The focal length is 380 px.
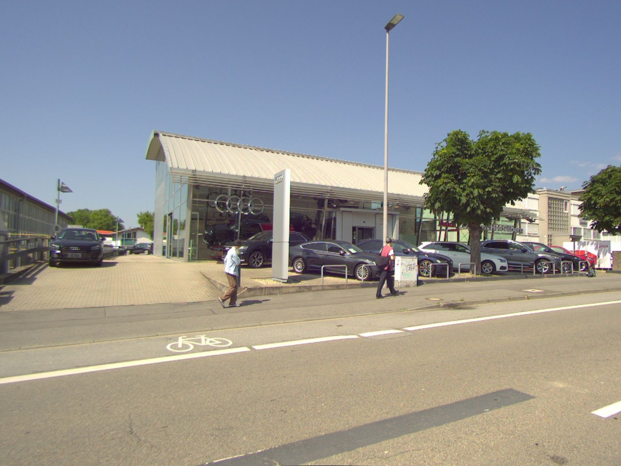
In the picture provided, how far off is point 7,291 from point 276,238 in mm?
7702

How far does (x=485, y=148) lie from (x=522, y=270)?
698cm

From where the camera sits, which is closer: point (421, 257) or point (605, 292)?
point (605, 292)

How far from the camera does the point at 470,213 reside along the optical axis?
16369 mm

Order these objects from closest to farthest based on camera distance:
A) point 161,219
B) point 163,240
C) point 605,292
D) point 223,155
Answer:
1. point 605,292
2. point 223,155
3. point 163,240
4. point 161,219

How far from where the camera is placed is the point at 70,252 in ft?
50.6

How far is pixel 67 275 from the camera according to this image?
1319 centimetres

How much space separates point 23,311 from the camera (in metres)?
8.87

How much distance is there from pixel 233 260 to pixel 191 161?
1116 centimetres

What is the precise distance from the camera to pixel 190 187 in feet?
62.2

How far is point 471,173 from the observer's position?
15573mm

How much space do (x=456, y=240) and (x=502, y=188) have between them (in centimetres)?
348

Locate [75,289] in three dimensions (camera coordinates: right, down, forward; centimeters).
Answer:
(-677, 155, 1132)

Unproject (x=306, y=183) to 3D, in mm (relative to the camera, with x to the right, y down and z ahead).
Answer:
(-192, -2580, 21049)

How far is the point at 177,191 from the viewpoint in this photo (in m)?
21.7

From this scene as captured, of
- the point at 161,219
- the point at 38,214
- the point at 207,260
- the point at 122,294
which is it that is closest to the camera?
the point at 122,294

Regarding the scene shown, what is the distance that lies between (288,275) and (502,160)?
999 cm

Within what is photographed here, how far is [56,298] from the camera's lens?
1026cm

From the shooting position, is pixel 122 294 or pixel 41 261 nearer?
pixel 122 294

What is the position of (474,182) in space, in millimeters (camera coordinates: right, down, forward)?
(6629, -1974, 15197)

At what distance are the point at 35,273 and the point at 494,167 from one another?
698 inches

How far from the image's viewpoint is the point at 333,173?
24412mm

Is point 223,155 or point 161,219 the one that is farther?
point 161,219
